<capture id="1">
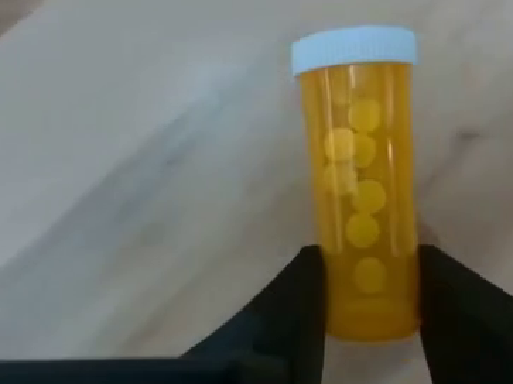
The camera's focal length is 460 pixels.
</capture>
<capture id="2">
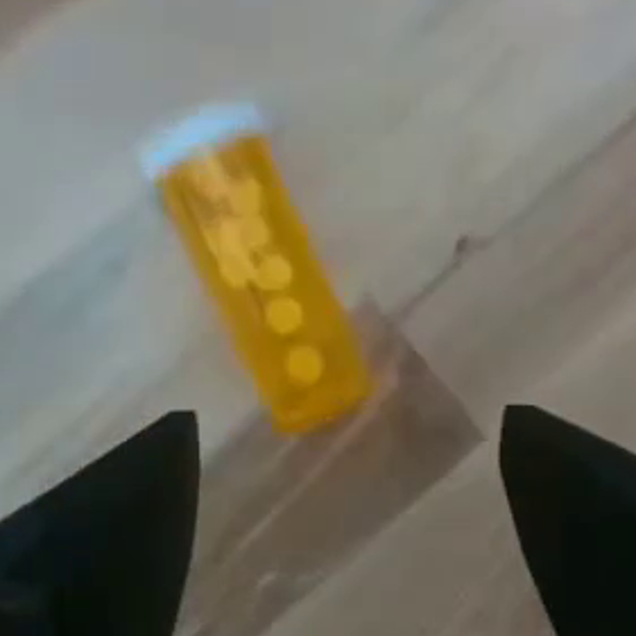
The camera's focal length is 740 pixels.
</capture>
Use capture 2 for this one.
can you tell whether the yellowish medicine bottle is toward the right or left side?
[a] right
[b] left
[b]
